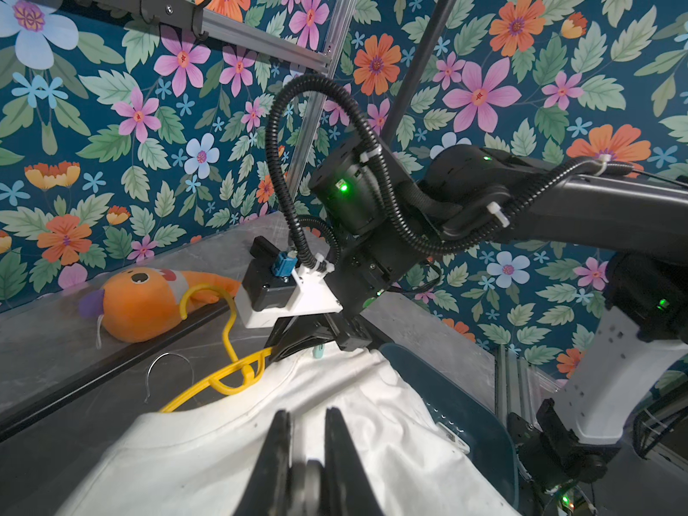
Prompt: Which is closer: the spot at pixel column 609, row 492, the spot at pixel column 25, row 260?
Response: The spot at pixel column 25, row 260.

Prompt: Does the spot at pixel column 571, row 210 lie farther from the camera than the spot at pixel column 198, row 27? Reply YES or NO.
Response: NO.

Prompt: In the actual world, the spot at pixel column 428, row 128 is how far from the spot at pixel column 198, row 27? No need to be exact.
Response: 20 in.

